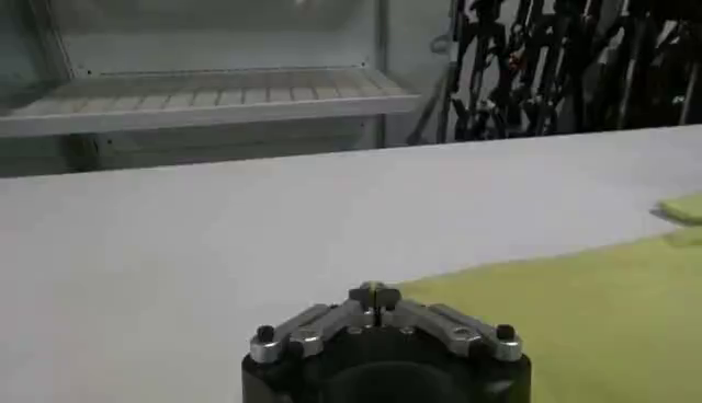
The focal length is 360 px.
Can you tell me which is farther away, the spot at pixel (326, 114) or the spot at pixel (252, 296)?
The spot at pixel (326, 114)
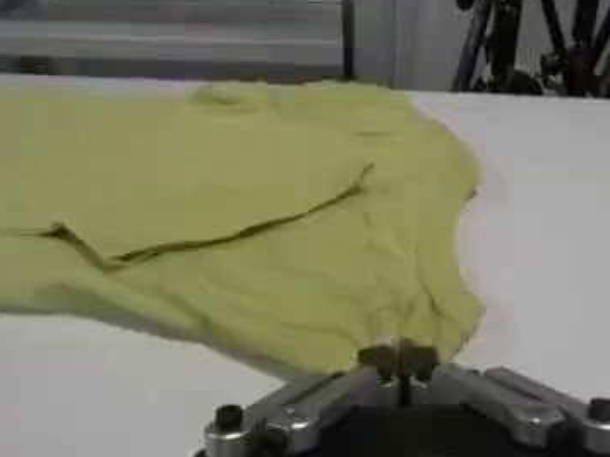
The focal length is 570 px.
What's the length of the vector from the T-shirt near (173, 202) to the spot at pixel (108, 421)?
0.171 meters
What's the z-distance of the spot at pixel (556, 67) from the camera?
1.000 meters
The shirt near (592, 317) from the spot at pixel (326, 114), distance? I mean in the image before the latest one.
0.703 meters
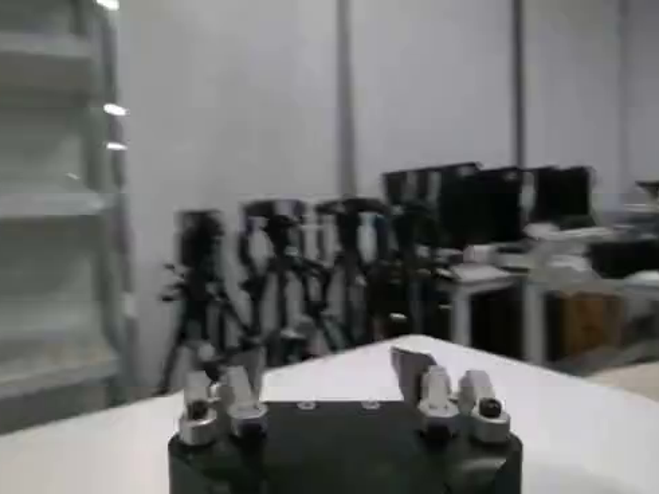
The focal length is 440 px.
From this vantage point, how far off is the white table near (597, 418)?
0.502 meters
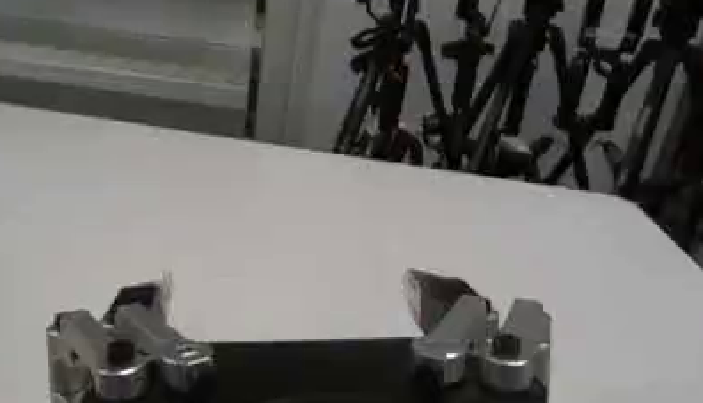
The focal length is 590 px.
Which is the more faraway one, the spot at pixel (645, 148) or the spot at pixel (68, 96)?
The spot at pixel (68, 96)
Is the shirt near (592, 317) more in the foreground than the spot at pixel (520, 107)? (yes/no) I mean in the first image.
Yes
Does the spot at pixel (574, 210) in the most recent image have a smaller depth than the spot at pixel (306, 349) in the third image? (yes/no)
Yes
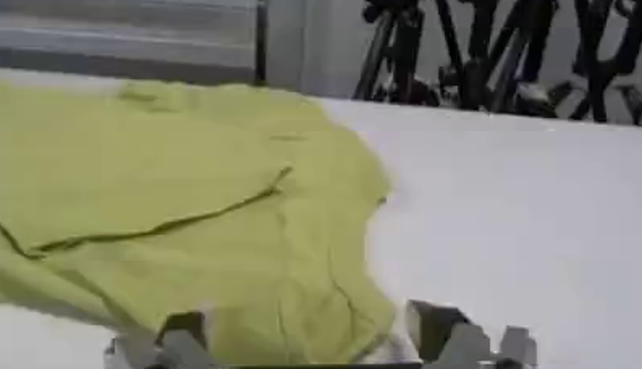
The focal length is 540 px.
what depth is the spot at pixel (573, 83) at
1.187 meters
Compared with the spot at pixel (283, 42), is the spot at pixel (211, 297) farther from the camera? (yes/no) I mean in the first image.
No
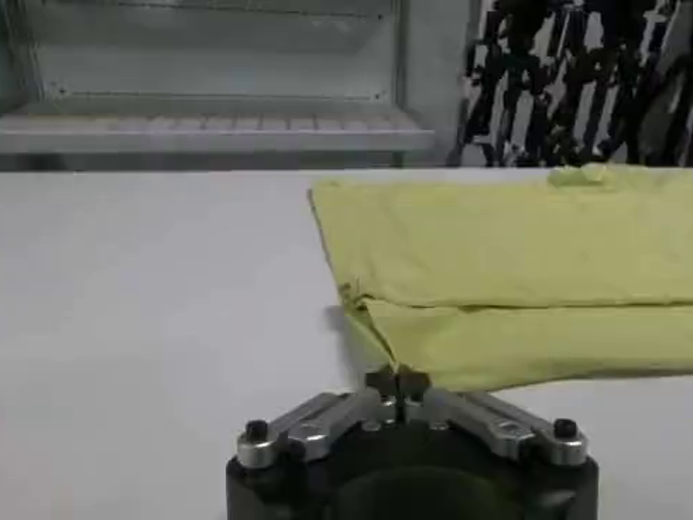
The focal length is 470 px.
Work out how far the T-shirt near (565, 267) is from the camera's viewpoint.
0.338 meters
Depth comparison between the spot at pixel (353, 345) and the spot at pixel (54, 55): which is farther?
The spot at pixel (54, 55)
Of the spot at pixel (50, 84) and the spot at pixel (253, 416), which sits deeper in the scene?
The spot at pixel (50, 84)
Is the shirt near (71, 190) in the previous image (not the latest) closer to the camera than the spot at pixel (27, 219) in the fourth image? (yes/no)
Yes
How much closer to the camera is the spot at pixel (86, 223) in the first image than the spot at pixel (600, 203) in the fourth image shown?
0.345 meters
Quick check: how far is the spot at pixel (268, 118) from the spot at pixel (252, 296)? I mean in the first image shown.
0.644 meters
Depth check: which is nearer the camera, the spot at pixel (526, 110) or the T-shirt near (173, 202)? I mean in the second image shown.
The T-shirt near (173, 202)
